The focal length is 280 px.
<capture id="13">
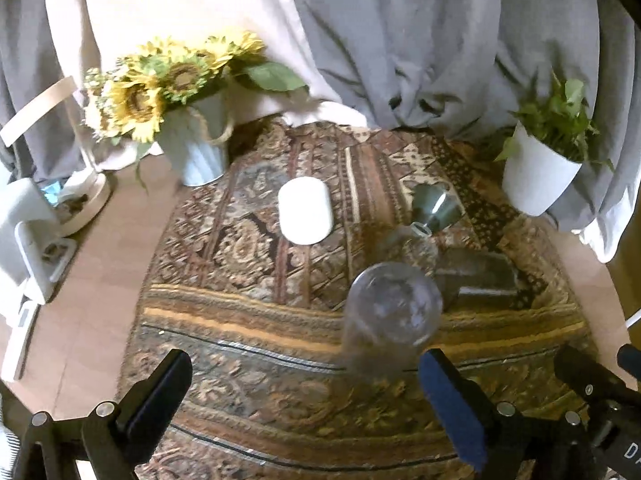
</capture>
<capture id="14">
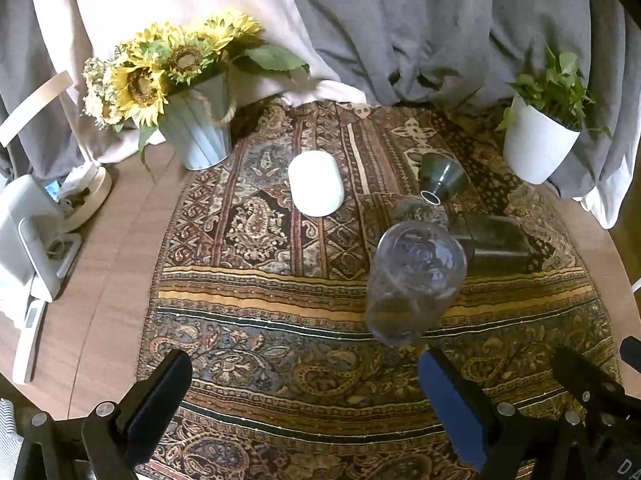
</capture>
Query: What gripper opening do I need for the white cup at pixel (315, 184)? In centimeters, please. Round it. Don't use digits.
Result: six centimetres
